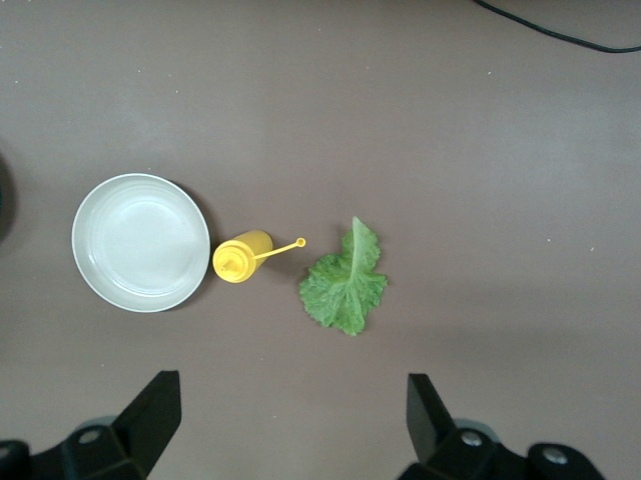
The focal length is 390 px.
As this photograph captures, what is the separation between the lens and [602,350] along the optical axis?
571 mm

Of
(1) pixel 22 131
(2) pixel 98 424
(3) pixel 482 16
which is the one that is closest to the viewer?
(2) pixel 98 424

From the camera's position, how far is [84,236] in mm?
555

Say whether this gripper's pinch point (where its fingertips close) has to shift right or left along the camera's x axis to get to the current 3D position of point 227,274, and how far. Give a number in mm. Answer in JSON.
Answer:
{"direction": "left", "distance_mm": 91}

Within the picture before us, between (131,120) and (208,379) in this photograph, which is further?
(208,379)

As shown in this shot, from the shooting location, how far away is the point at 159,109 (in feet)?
1.785

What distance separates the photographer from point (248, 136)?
0.545 m

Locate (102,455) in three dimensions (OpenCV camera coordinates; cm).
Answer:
(-5.6, 5.4, 9.7)

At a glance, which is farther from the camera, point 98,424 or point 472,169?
point 472,169

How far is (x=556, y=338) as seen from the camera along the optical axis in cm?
57.0

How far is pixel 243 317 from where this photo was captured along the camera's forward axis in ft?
1.906

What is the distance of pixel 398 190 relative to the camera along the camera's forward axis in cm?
54.8

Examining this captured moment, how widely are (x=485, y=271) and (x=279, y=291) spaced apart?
0.986ft

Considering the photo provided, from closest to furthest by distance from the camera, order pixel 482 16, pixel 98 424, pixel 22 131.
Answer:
pixel 98 424
pixel 482 16
pixel 22 131

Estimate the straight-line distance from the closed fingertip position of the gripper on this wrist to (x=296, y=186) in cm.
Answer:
41.3

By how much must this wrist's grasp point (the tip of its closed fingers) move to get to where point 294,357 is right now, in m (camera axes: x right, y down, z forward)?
(-0.031, 0.116, 0.423)

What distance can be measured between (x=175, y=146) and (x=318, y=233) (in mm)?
239

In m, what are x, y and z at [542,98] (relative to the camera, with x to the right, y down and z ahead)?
(0.301, -0.197, 0.526)

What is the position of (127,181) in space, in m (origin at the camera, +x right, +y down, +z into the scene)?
(-0.275, -0.085, 0.542)

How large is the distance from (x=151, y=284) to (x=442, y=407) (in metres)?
0.534

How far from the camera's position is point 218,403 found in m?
0.601

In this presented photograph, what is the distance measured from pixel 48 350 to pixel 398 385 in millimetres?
544

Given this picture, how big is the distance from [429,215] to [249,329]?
1.026 ft

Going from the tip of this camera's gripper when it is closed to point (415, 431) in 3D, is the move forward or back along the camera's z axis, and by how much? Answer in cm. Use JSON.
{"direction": "back", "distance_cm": 2.7}

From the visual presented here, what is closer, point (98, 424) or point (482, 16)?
point (98, 424)

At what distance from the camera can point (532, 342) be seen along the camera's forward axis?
572 millimetres

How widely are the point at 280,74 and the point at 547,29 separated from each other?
0.363 meters
